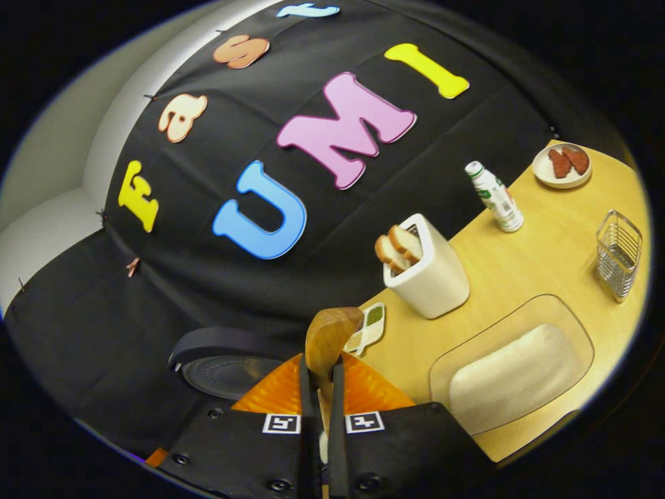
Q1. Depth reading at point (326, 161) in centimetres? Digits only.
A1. 59.8

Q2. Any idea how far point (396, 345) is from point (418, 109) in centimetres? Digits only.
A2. 73.9

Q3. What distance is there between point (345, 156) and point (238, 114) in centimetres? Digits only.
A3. 37.9

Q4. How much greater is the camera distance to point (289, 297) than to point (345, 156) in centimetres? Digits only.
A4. 20.8

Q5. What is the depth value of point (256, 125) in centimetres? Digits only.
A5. 55.4

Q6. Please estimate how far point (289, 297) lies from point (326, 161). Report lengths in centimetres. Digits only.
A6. 54.5

